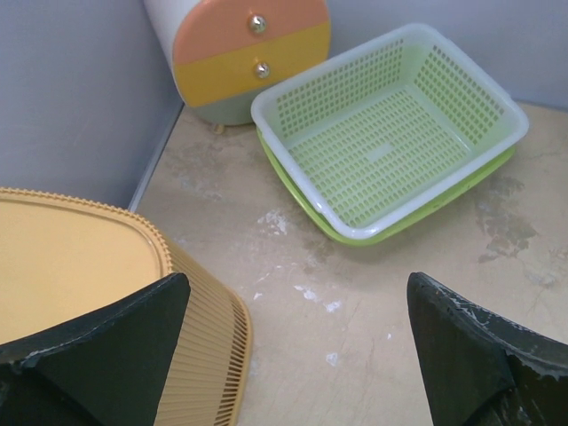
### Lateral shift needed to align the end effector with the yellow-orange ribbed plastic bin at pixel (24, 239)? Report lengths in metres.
left 0.185

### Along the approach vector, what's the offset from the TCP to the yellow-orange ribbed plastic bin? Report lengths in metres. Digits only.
0.073

